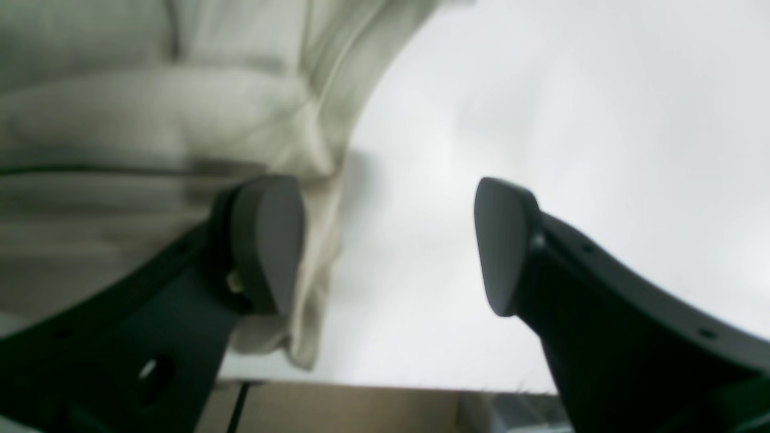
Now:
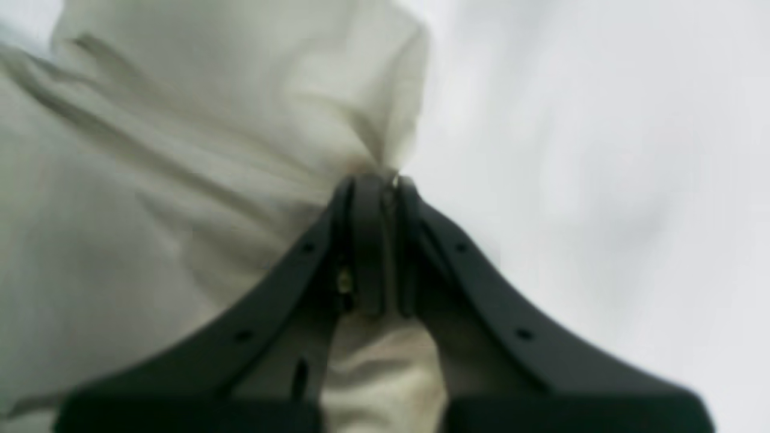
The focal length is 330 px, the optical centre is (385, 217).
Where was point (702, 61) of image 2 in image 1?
out of view
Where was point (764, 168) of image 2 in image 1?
out of view
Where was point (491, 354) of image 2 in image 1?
on the gripper
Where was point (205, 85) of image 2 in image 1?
out of view
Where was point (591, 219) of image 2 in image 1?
out of view
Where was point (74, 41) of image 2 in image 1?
out of view
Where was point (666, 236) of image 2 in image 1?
out of view
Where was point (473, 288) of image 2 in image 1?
on the gripper
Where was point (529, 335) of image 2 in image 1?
on the gripper
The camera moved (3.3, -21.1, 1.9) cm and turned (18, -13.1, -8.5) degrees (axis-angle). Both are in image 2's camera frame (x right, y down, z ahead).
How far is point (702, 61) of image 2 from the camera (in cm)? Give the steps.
In image 1: out of view, so can't triangulate
Depth ≈ 15.3 cm
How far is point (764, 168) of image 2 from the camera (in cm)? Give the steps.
In image 1: out of view, so can't triangulate
Depth ≈ 15.4 cm
